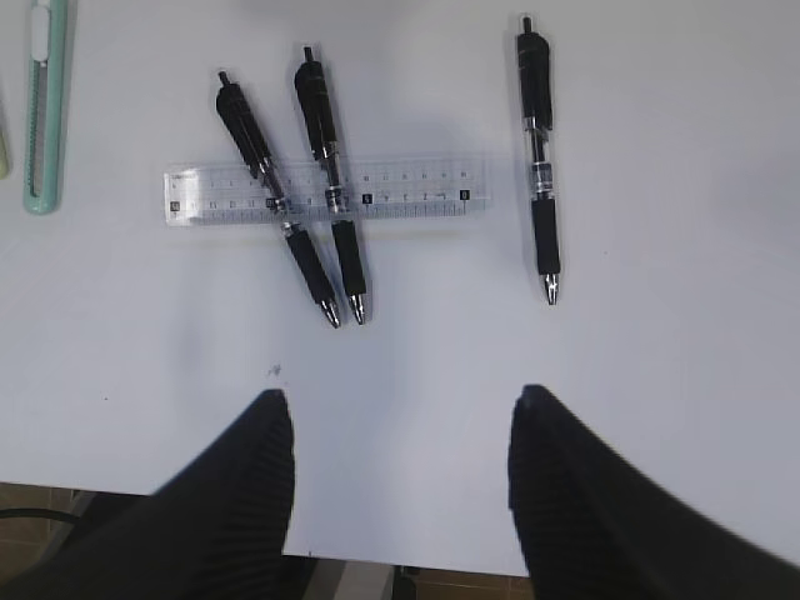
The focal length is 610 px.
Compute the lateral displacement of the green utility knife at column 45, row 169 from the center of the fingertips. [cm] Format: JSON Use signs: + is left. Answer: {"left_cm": 18.3}
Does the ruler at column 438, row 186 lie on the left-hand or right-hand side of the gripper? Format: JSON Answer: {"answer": "right"}
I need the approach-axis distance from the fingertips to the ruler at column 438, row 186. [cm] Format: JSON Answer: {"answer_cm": 20.7}
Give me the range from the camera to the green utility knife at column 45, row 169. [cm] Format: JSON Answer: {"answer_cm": 33.0}
